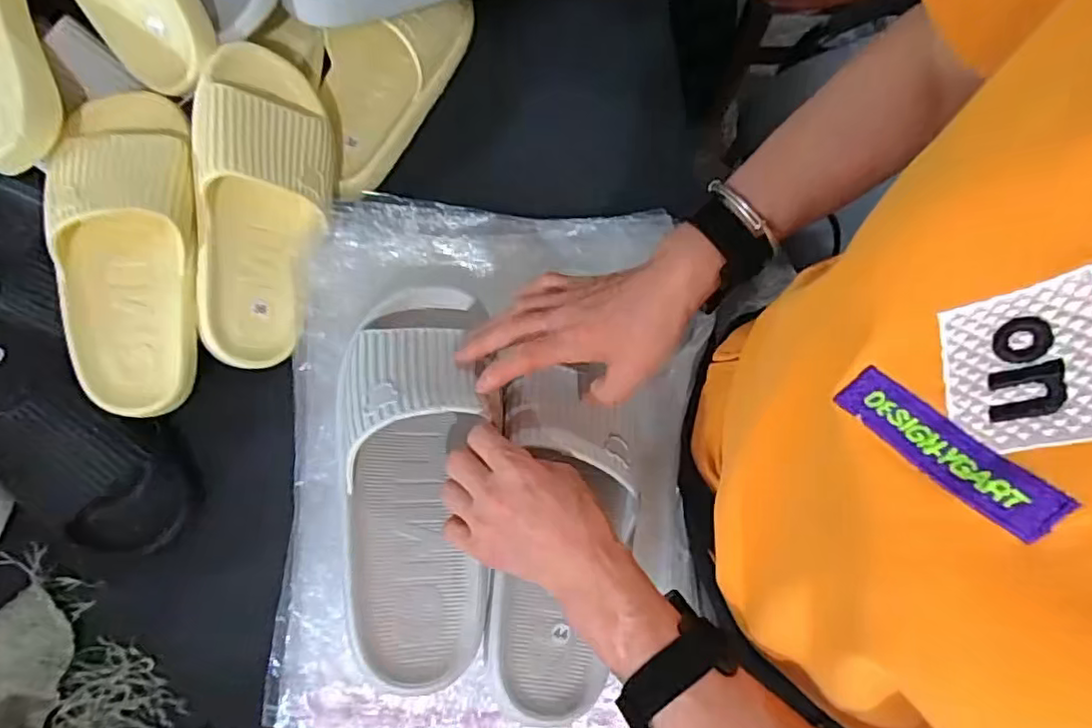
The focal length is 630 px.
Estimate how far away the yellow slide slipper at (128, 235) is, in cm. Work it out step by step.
Edges: (116, 94), (128, 419)
Real size across the view ≈ 24.3 cm
Size in the image = sqrt((128 - 116)^2 + (419 - 94)^2) = 325 px
Depth = focal length * real size / size in the image = 630 * 24.3 / 325 = 47.1 cm
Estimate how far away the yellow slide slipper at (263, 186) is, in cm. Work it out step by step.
Edges: (255, 43), (255, 371)
Real size across the view ≈ 26.5 cm
Size in the image = 371 - 43 = 328 px
Depth = focal length * real size / size in the image = 630 * 26.5 / 328 = 50.9 cm
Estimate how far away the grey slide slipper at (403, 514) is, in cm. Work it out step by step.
Edges: (408, 288), (418, 693)
Real size across the view ≈ 26.6 cm
Size in the image = sqrt((418 - 408)^2 + (693 - 288)^2) = 405 px
Depth = focal length * real size / size in the image = 630 * 26.6 / 405 = 41.4 cm
